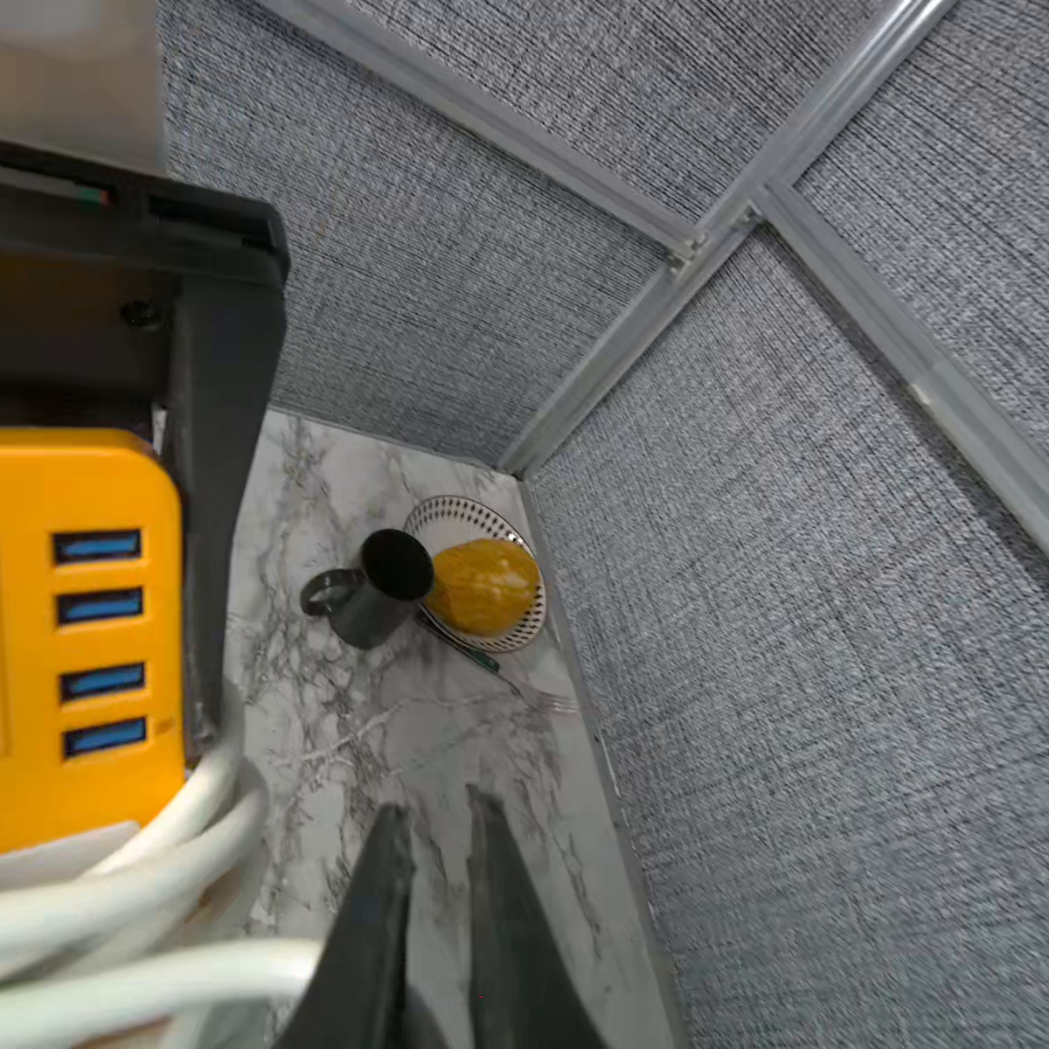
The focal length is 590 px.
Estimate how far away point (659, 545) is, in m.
0.741
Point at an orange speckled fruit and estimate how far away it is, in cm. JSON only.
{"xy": [483, 595], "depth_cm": 65.8}
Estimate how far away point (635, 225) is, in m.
0.684
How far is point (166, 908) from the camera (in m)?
0.095
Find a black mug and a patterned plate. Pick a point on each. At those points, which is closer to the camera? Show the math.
Black mug: pixel (372, 595), depth ≈ 55.2 cm
Patterned plate: pixel (448, 518), depth ≈ 76.6 cm
Comparison: 55.2 < 76.6
Closer to the camera: black mug
